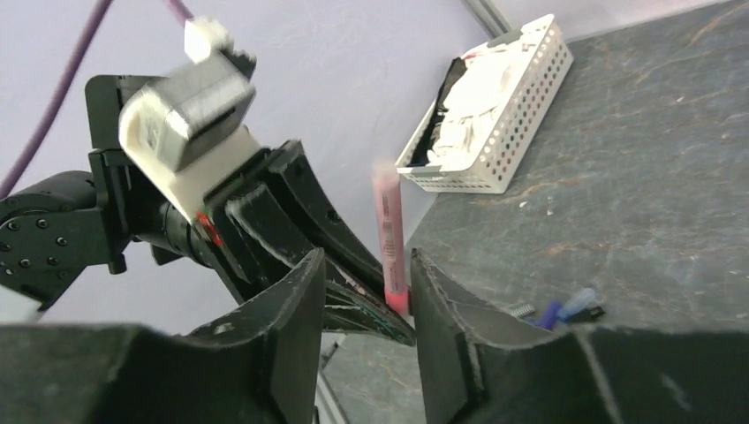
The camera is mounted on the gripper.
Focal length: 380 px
- Looking down the gripper's axis, how far ahead of the tips is the pink highlighter pen at 386,178, in cm? Use a full sentence.
- The approach-axis offset between the TCP and the pink highlighter pen at 386,178 is 2.6cm.
- How far laterally do the gripper fingers have to travel to be aligned with the pink highlighter pen at 386,178, in cm? Use a full sentence.
- To be in line with the pink highlighter pen at 386,178, the fingertips should slide 0.7cm to the right.
